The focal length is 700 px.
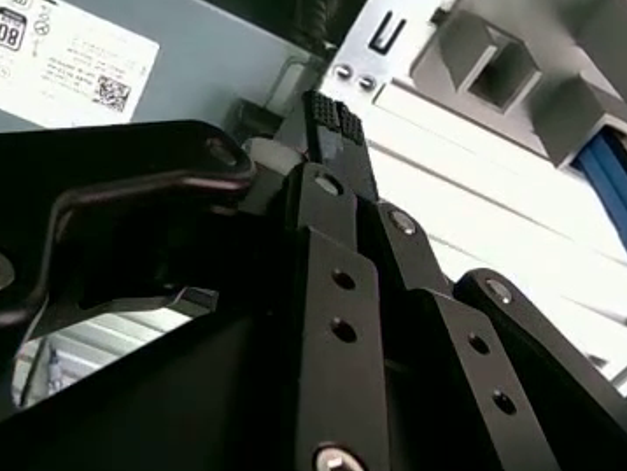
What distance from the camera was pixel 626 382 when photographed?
516 mm

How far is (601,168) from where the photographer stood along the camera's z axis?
0.34 meters

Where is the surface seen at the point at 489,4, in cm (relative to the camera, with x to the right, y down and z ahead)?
(8.8, -11.6, 34.4)

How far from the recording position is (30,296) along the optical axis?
0.07 m

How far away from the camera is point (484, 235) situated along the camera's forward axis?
438mm

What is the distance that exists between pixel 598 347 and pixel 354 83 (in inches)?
14.90

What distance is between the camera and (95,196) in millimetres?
90

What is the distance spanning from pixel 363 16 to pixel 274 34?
0.03m

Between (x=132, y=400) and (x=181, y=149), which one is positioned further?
(x=181, y=149)

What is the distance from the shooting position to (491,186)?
0.42 m

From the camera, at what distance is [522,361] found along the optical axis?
0.11 meters

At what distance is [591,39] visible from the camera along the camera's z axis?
0.34 m

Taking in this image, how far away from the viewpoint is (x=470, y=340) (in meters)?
0.10

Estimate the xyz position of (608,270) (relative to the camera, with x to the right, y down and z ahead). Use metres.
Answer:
(0.189, 0.022, 0.455)

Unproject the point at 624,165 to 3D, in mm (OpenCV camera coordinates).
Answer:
(143, -33, 325)

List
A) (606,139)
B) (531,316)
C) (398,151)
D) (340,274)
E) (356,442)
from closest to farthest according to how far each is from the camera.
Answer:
1. (356,442)
2. (340,274)
3. (531,316)
4. (606,139)
5. (398,151)

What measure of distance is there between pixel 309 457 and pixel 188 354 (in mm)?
22

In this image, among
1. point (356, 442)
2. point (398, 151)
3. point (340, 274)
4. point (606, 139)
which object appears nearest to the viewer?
point (356, 442)

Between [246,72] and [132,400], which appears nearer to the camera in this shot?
[132,400]

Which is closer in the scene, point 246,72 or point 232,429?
point 232,429

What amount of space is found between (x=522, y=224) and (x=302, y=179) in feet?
1.11

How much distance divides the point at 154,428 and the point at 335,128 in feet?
0.32

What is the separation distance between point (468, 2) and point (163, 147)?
0.912ft
